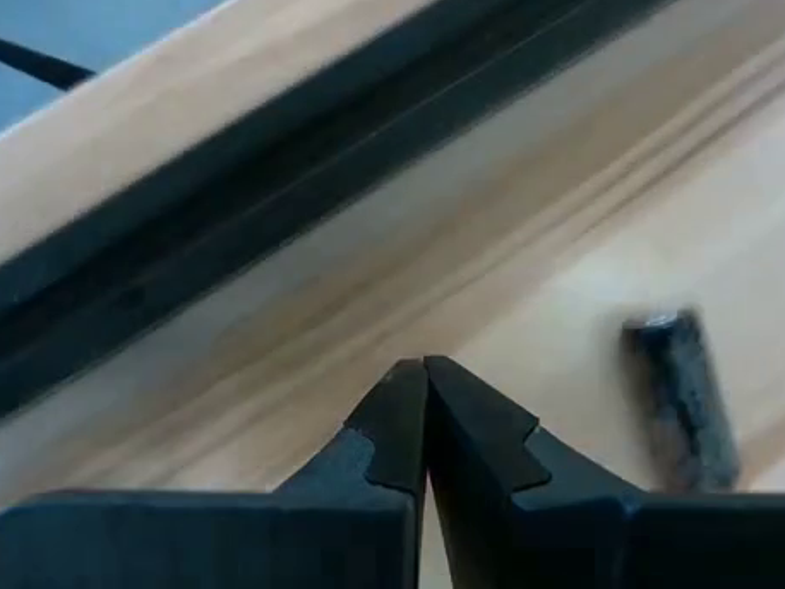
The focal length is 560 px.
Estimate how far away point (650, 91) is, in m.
0.113
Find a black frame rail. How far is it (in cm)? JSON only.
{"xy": [256, 196], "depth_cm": 9.0}
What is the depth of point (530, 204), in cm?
11.1
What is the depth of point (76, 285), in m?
0.087
